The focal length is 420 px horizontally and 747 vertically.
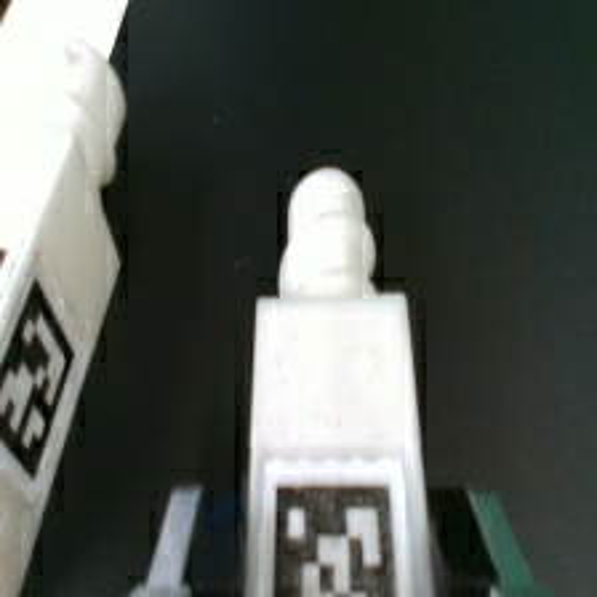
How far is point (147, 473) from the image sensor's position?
0.107 meters

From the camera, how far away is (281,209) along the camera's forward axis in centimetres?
13.5

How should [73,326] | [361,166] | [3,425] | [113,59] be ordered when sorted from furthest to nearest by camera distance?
[113,59] > [361,166] > [73,326] > [3,425]

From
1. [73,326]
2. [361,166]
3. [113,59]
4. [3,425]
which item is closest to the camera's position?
[3,425]

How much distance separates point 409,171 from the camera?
5.44 inches

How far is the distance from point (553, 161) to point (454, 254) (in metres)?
0.041

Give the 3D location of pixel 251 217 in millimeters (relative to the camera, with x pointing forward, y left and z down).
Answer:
(134, 16, -14)

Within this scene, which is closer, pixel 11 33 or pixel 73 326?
pixel 73 326

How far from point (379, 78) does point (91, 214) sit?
9.9cm

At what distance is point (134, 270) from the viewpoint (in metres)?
0.129

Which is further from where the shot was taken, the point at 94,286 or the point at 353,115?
the point at 353,115

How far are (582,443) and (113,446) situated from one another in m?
0.120

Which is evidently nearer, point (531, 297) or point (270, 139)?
point (531, 297)

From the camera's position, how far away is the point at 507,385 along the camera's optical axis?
0.112 metres

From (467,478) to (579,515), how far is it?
0.026 metres

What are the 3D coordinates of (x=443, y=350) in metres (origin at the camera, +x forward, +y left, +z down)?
(0.116, -0.039, 0.009)

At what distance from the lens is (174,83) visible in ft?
0.512

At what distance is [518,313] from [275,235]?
72 mm

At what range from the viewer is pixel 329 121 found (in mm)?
147

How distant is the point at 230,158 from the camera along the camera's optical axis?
0.468 feet

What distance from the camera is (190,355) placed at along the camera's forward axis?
0.388 ft

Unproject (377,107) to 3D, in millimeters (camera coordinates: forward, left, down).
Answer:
(149, -26, -37)
